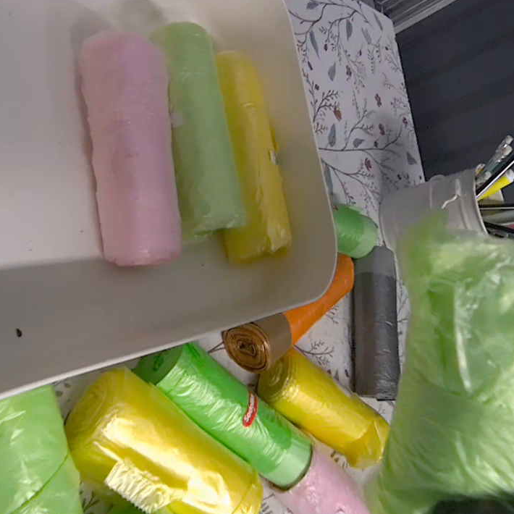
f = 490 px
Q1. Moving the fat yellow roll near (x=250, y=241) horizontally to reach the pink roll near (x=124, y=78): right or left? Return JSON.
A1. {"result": "left"}

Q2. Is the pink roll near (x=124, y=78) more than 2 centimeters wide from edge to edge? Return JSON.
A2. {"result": true}

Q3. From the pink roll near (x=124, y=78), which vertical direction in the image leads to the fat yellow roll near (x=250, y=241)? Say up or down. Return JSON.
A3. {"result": "down"}

